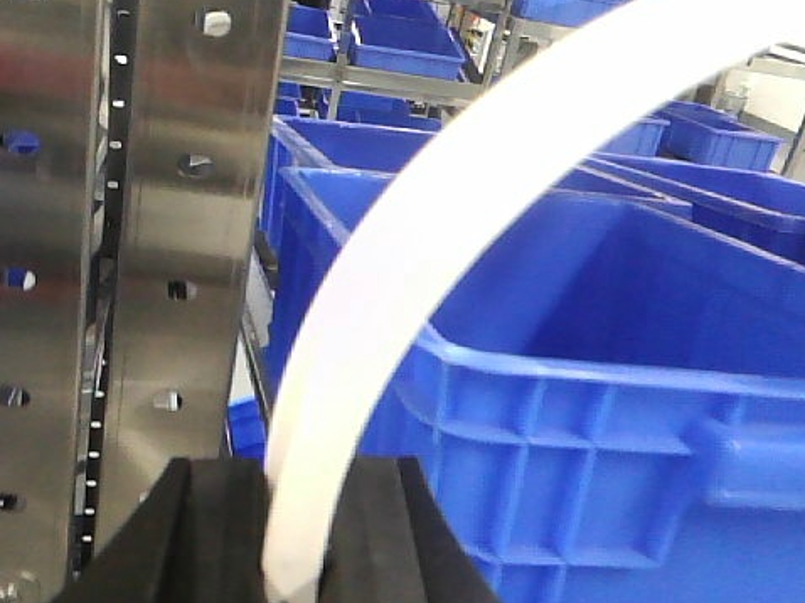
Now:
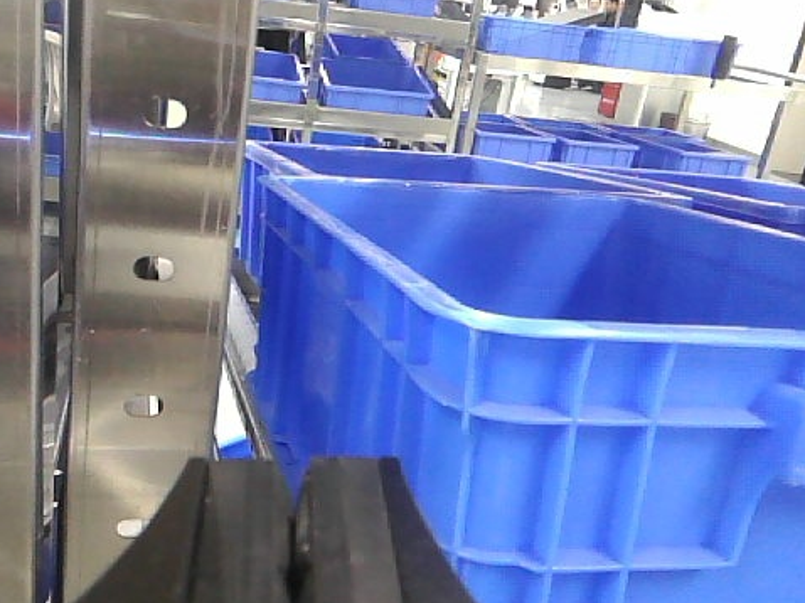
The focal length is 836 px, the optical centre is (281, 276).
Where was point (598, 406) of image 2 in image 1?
[549, 429]
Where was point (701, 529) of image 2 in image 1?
[633, 536]
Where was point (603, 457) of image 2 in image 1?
[552, 471]
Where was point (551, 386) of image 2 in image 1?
[509, 411]
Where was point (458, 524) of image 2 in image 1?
hidden
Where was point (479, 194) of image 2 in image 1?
hidden
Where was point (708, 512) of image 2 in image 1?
[639, 521]
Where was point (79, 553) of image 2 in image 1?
[109, 522]
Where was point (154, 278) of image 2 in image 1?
[181, 300]
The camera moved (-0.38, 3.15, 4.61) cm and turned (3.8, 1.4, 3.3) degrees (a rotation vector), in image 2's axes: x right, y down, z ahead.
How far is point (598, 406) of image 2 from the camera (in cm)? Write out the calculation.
Same point in image 1: (549, 429)
Lens distortion: small
With the camera's turn undone = (549, 429) rotated by (-3.8, -1.4, -3.3) degrees = (540, 470)
Shift in y = 470 - 406 = 64 px
Pixels from centre = 470 - 276 = 194 px
Depth = (focal length · move down - pixels from centre · move ahead) / shift = (836 · 3.15 - 194 · 4.61) / 64 = (2633.4 - 894.34) / 64 = 1739.06 / 64 = 27.2 cm
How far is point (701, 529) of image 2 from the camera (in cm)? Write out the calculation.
Same point in image 1: (633, 536)
Lens distortion: small
With the camera's turn undone = (633, 536) rotated by (-3.8, -1.4, -3.3) degrees = (633, 575)
Shift in x = 633 - 701 = -68 px
Pixels from centre = 633 - 281 = 352 px
Depth = (focal length · move right - pixels from centre · move ahead) / shift = (836 · (-0.38) - 352 · 4.61) / (-68) = (-317.68 - 1622.72) / (-68) = -1940.4 / (-68) = 28.5 cm
